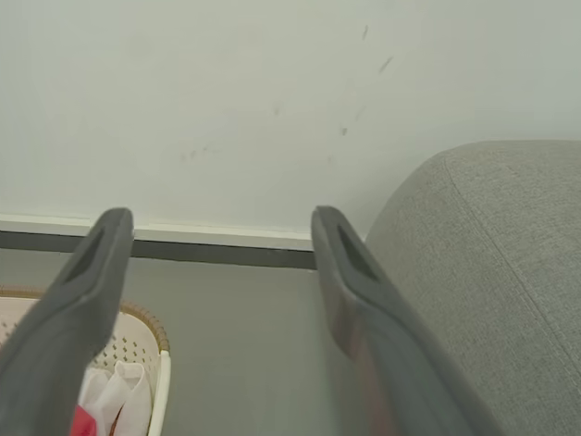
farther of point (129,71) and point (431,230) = Point (129,71).
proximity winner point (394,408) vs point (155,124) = Point (394,408).
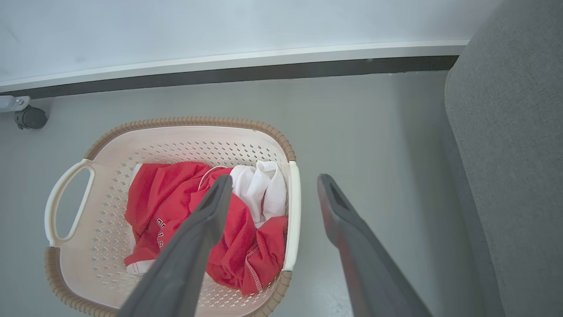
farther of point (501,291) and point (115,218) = Point (115,218).
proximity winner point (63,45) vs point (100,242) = Point (100,242).
